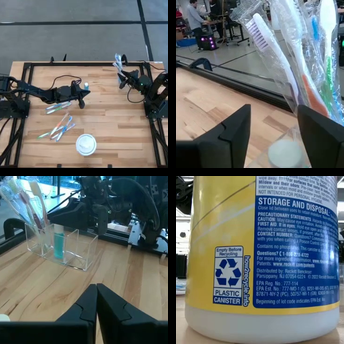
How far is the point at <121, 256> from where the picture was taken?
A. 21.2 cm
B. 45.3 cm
B.
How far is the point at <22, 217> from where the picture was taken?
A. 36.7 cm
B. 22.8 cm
A.
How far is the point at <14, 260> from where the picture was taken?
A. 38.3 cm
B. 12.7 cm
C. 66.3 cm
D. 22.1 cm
A.
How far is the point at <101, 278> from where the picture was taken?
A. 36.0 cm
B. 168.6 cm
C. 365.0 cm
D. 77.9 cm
A.
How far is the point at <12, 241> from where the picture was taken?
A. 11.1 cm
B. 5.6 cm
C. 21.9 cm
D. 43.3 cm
D.
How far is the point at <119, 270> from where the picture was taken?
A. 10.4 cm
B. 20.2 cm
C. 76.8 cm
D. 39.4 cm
D.
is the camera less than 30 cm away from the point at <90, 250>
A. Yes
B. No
B.
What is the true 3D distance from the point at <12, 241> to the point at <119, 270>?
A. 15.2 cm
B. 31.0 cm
B.
